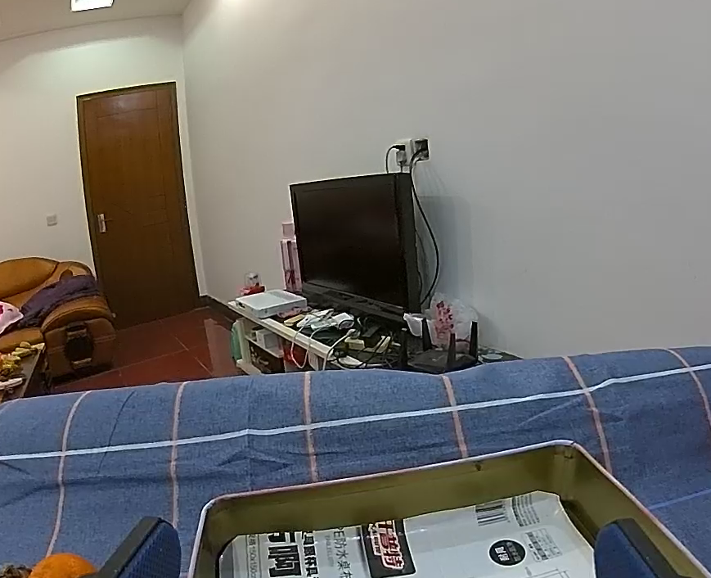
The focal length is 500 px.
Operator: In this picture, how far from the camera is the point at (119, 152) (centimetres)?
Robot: About 387.4 centimetres
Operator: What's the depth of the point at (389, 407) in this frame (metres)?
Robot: About 0.303 metres
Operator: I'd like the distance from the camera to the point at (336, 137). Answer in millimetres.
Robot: About 2102 millimetres
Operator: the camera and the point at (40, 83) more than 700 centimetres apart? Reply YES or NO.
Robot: NO
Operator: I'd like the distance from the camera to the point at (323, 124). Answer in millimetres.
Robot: About 2176 millimetres
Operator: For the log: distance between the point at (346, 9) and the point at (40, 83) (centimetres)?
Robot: About 308.8 centimetres
